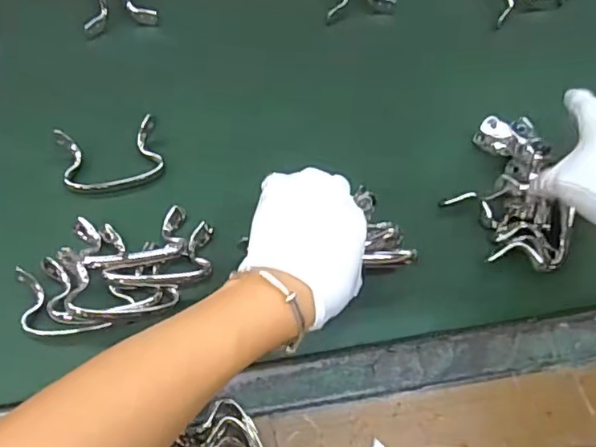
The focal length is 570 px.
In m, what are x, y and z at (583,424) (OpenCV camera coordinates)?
(0.211, 0.152, 0.457)

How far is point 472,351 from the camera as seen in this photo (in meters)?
0.467

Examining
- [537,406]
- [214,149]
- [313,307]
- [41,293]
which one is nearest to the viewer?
[313,307]

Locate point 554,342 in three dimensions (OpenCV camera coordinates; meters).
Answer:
(0.199, 0.096, 0.483)

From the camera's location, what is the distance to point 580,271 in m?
0.493

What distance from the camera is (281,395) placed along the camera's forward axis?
16.65 inches

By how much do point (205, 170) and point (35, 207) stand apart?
0.405 metres

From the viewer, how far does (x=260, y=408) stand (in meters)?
0.415

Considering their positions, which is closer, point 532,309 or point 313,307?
point 313,307

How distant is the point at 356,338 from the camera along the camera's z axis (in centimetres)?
45.6

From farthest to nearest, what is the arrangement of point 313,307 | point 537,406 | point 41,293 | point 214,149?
point 214,149
point 537,406
point 41,293
point 313,307

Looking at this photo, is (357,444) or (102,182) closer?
(357,444)

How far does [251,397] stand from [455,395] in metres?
0.157

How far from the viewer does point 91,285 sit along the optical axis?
41.6 cm

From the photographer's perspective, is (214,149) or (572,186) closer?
(572,186)

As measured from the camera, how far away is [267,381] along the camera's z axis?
42.6 centimetres

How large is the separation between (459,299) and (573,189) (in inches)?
4.59

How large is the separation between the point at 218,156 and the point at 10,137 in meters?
0.387

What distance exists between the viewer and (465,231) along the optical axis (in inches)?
20.43

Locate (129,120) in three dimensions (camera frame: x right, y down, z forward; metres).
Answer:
(-0.151, -0.091, 0.496)

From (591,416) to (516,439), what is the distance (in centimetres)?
6.1

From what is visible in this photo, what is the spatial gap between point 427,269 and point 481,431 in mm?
132

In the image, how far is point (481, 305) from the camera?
48.6 cm
